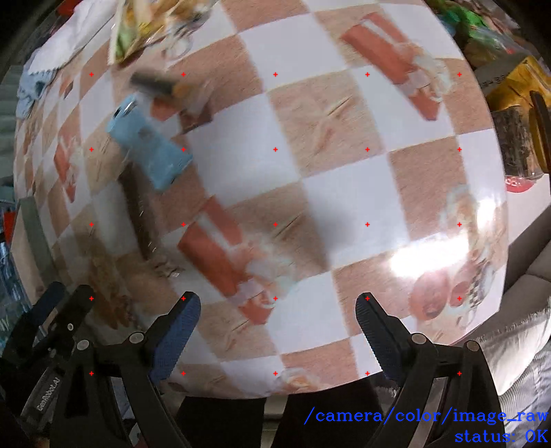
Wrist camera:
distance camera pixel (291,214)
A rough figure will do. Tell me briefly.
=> Around 11 cm.
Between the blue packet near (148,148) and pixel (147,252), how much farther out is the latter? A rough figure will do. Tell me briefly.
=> About 2 cm.
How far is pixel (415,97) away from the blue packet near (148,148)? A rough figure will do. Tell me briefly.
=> My estimate is 16 cm.
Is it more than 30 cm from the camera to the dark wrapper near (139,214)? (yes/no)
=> No
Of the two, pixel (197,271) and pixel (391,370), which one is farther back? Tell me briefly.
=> Pixel (197,271) is the farther one.
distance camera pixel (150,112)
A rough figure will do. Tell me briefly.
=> It's 10 cm away.
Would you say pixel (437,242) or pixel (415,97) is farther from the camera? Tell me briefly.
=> Pixel (437,242) is further away.
